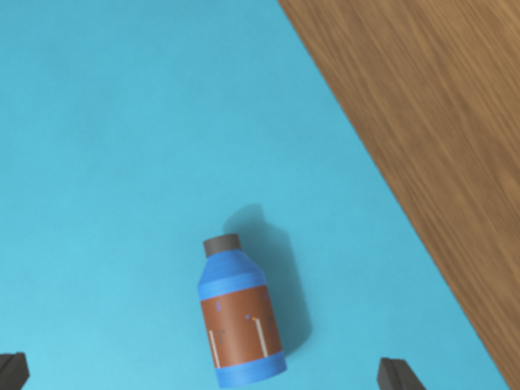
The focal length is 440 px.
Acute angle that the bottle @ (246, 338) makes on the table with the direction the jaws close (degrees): 75
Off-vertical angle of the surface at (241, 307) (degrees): 79
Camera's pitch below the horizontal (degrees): 76
